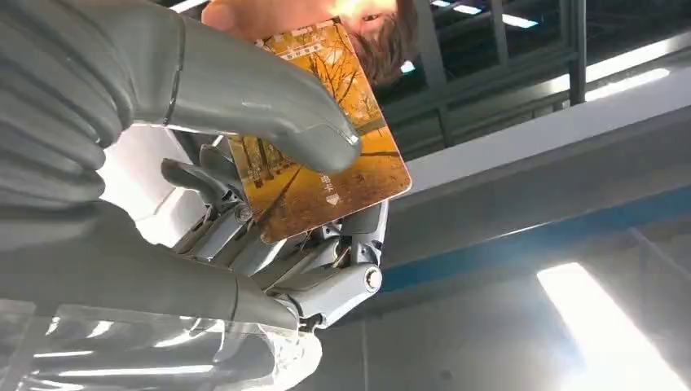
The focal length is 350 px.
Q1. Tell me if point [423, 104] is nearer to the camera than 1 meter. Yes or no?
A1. No

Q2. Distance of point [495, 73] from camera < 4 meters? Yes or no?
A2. Yes

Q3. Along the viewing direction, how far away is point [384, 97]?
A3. 3.50 meters

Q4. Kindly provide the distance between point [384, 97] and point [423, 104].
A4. 0.39 meters

